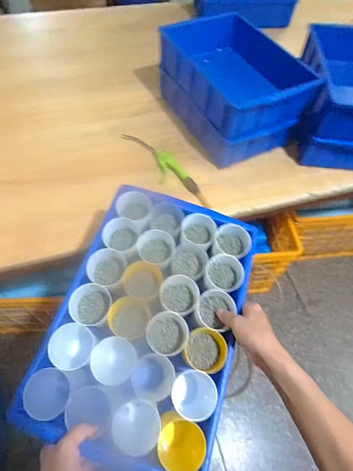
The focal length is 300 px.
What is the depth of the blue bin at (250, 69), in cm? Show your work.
Edges: (163, 25), (291, 121)
Actual size ~ 43.8 cm
Size in pixels = sqrt((291 - 163)**2 + (121 - 25)**2) = 160 px
Distance from the camera = focal length * actual size / size in pixels = 300 * 43.8 / 160 = 82.1 cm
